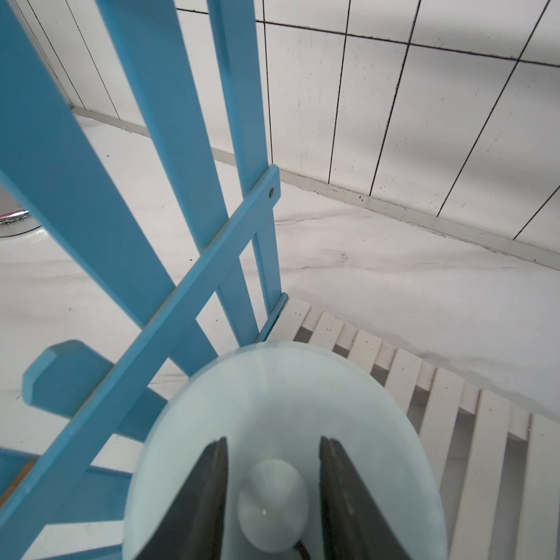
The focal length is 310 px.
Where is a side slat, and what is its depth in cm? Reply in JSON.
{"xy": [479, 491], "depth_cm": 19.9}
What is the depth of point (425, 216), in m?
0.348
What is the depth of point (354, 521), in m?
0.065
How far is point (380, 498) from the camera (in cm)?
9.5
